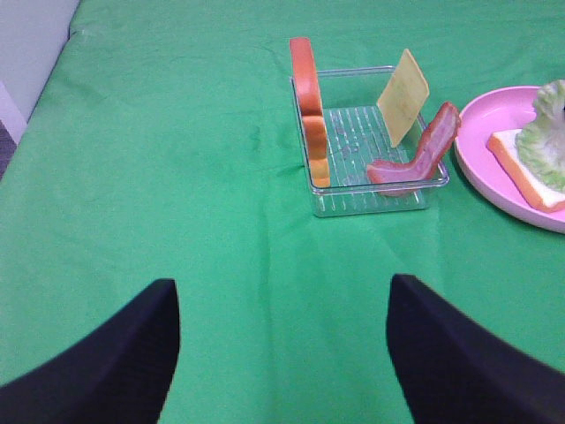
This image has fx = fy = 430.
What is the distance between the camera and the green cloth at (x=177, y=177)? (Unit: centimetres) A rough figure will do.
approx. 48 cm

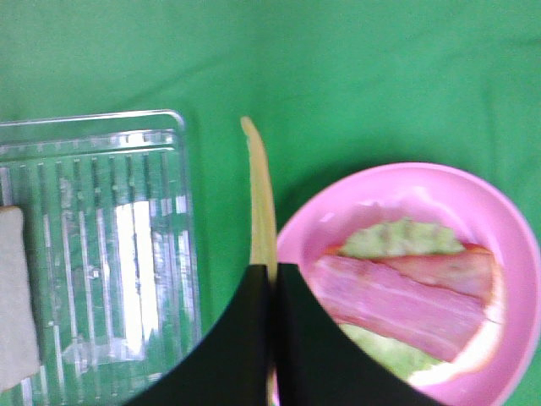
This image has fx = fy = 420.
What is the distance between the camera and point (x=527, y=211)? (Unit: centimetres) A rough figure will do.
approx. 32 cm

